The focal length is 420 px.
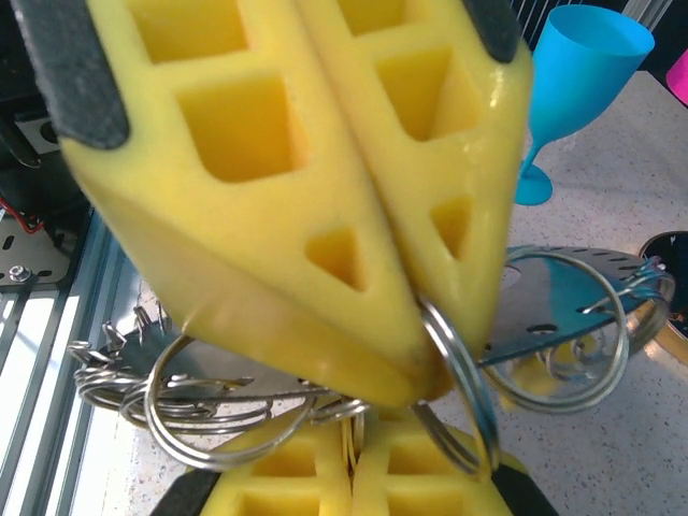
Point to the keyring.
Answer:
(559,312)

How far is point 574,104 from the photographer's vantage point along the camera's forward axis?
1.142 ft

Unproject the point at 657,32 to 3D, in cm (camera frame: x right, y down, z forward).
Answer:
(47.4, -34.9, 63.5)

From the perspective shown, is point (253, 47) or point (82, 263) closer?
point (253, 47)

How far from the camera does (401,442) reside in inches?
2.79

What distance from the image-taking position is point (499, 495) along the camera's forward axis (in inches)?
2.19

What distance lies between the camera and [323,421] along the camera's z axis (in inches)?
2.99

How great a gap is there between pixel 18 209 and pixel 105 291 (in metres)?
0.097

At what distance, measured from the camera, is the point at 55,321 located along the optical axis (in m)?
0.325

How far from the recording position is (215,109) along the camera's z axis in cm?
4.0

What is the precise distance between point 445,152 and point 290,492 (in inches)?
1.94

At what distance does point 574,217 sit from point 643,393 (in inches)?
7.45

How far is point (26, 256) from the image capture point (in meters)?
0.348

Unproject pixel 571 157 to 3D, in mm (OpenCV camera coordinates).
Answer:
(272, -126, 503)

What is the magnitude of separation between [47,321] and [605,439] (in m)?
0.430

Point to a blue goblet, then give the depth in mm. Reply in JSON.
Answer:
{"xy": [575, 75], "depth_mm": 327}

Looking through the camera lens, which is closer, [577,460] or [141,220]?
[141,220]

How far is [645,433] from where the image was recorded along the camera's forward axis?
308mm

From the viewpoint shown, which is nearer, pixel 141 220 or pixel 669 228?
pixel 141 220
